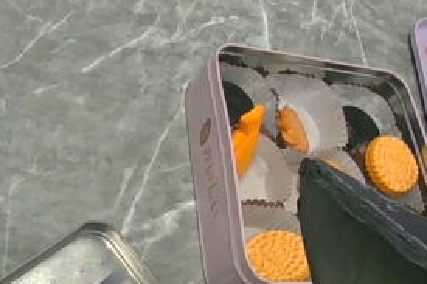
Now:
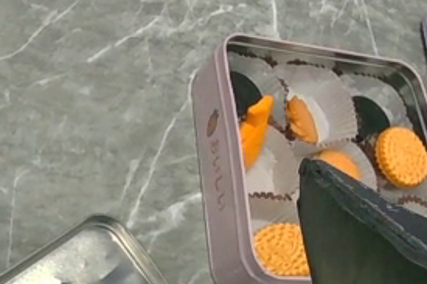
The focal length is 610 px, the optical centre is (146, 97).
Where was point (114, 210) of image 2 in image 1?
[108, 217]
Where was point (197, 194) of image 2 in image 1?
[191, 202]
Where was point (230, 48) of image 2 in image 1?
[222, 58]
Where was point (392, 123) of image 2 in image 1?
[381, 132]
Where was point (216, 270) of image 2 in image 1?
[210, 277]
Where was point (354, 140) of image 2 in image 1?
[345, 148]
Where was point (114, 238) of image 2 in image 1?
[108, 245]
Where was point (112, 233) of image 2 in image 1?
[107, 240]
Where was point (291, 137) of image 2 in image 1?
[282, 145]
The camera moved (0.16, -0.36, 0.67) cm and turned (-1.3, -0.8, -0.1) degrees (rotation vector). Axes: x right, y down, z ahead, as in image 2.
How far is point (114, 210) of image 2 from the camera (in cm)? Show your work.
Match in image 1: (108, 217)
Lens distortion: small
Without the rotation = (108, 217) rotated by (1.3, 0.8, 0.1) degrees = (116, 203)
Parallax in y = 203 - 210 = -7 px, too small to triangulate
Depth by eye ≈ 41.1 cm
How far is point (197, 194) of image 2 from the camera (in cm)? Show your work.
Match in image 1: (191, 202)
Lens distortion: small
Without the rotation = (191, 202) rotated by (1.3, 0.8, 0.1) degrees = (199, 188)
Parallax in y = 188 - 194 = -6 px, too small to triangulate
Depth by eye ≈ 43.9 cm
